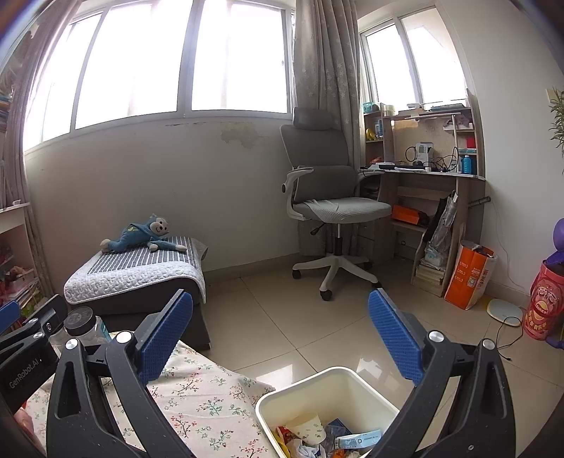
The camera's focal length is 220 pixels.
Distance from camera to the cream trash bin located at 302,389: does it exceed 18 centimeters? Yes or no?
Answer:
Yes.
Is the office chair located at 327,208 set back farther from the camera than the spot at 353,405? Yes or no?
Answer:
Yes.
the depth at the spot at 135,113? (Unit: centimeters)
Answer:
95
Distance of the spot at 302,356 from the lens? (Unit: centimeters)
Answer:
74
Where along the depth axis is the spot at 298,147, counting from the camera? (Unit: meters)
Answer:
1.28
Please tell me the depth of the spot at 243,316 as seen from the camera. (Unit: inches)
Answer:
40
